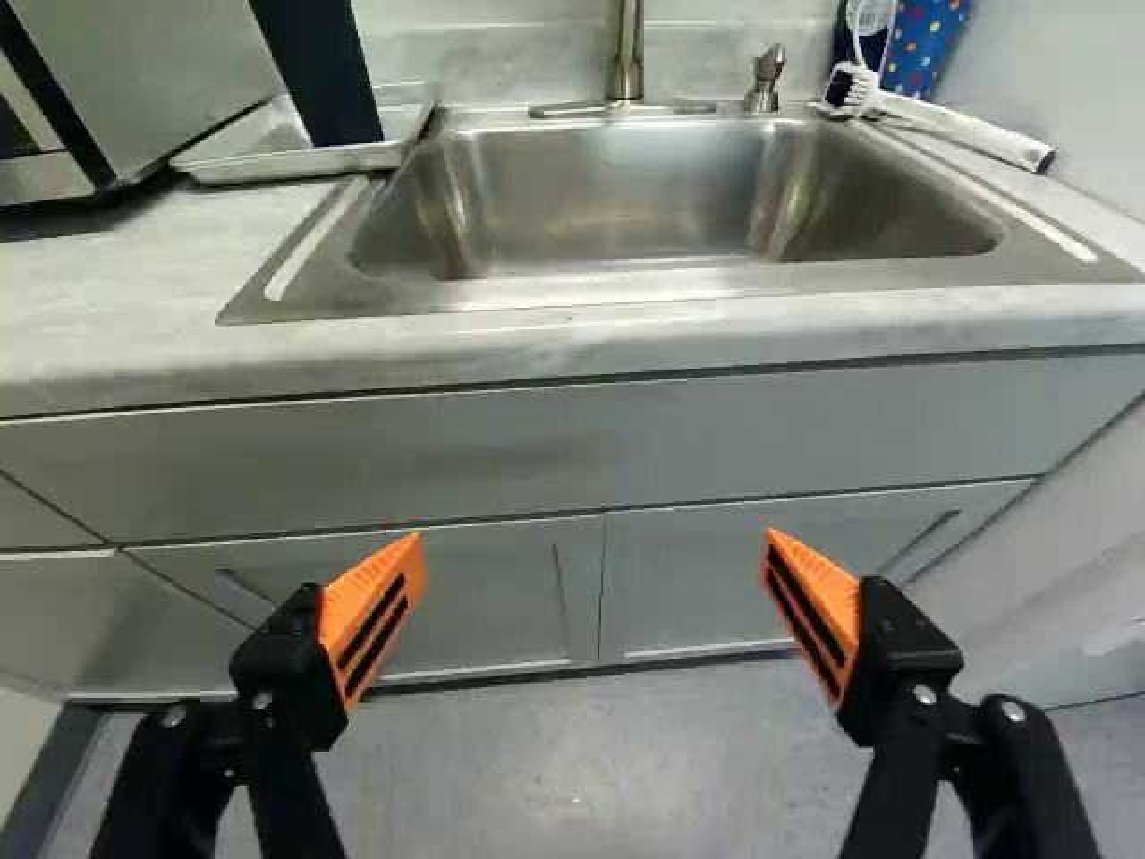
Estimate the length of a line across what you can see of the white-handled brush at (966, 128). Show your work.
Actual size ≈ 28.1 cm
Opposite edges: (828, 82), (1052, 157)
Size in pixels = √((1052 − 828)² + (157 − 82)²) = 236 px
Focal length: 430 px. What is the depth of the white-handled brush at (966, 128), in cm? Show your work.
Depth = focal length × actual size ÷ size in pixels = 430 × 28.1 ÷ 236 = 51.2 cm
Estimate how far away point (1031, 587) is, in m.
0.505
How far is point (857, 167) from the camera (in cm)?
51.2
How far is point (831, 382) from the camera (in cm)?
30.7
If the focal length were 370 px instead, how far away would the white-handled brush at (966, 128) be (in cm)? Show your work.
Depth = focal length × actual size ÷ size in pixels = 370 × 28.1 ÷ 236 = 44.1 cm
